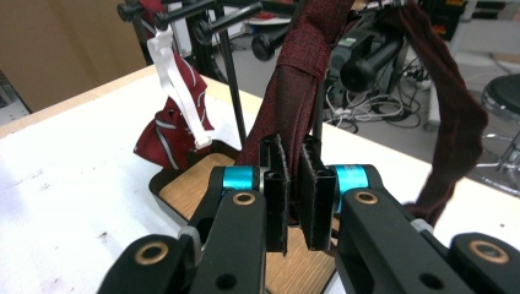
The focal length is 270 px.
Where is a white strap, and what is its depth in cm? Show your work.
Pixel: (175, 90)
Edges: (157, 32), (200, 147)
Apparent size = sqrt((200 - 157)**2 + (147 - 32)**2) = 123 px
Actual size ~ 10.2 cm
Distance = focal length * actual size / apparent size = 270 * 10.2 / 123 = 22.4 cm
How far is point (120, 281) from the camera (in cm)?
4.6
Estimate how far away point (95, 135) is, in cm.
40.2
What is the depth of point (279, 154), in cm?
9.0
